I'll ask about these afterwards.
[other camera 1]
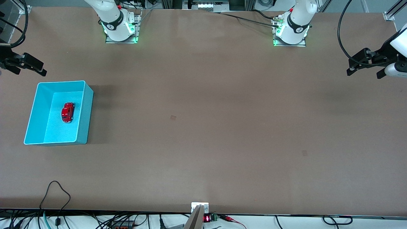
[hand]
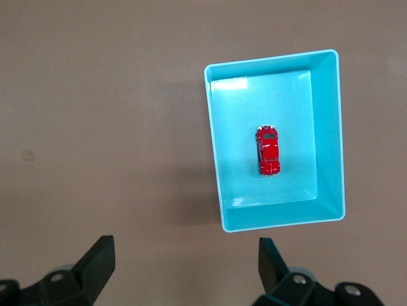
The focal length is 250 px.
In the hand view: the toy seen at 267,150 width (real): 1.7 inches
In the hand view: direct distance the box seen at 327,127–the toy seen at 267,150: 5.0 inches
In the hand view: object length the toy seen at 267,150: 4.3 inches
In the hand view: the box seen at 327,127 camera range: 19.6 inches
